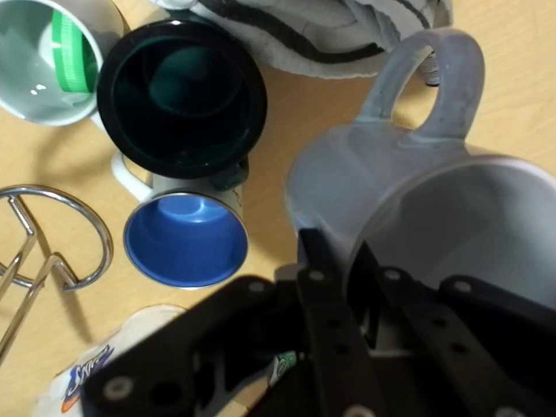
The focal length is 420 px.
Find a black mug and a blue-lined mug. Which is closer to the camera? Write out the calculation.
Black mug: at (181, 98), depth ~ 32.4 cm
Blue-lined mug: at (187, 242), depth ~ 39.1 cm
Comparison: 32.4 < 39.1
Closer: black mug
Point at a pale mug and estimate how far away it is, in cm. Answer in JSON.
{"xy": [17, 80], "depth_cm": 27.0}
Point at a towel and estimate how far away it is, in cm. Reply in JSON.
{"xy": [306, 26], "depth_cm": 27.7}
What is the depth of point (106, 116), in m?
0.252
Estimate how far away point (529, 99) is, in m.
0.373
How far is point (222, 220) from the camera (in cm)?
40.0
